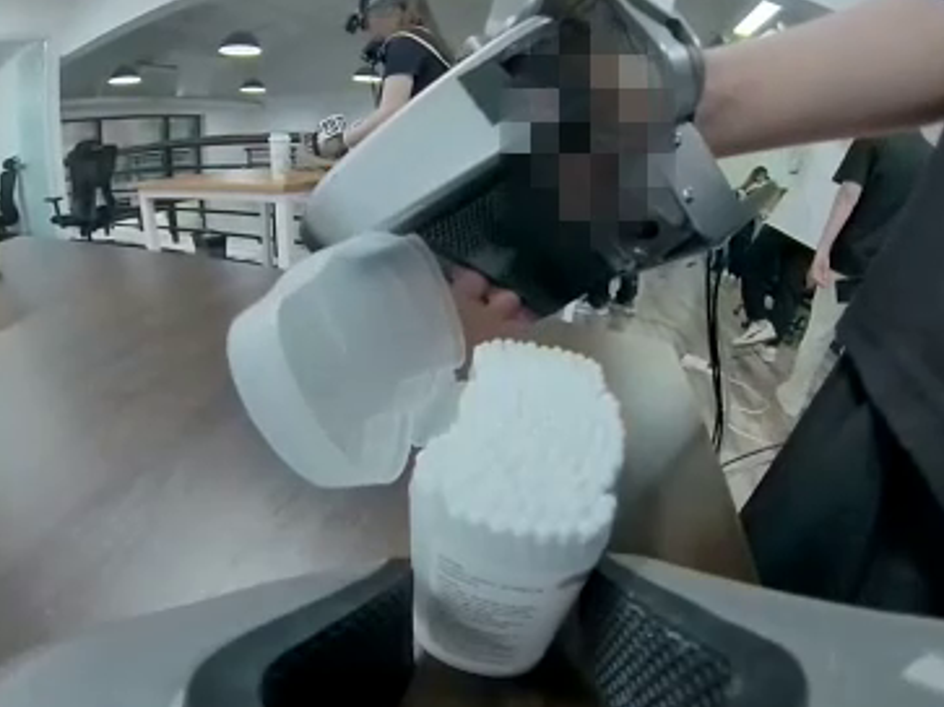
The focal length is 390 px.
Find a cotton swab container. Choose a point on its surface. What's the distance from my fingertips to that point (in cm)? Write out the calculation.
Where the fingertips would meet: at (531, 546), depth: about 11.0 cm
Cotton swab container: at (516, 502), depth: about 8.1 cm
Ahead = object depth - fingertip depth = 8.1 - 11.0 = -2.9 cm
Right of the fingertips: about -0.6 cm
Down from the fingertips: about -2.4 cm
Distance = sqrt(ahead^2 + right^2 + down^2) = sqrt((-2.9)^2 + (-0.6)^2 + (-2.4)^2) = 3.8 cm
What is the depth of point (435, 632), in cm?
10.3
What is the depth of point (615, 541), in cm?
14.6
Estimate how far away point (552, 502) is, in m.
0.082
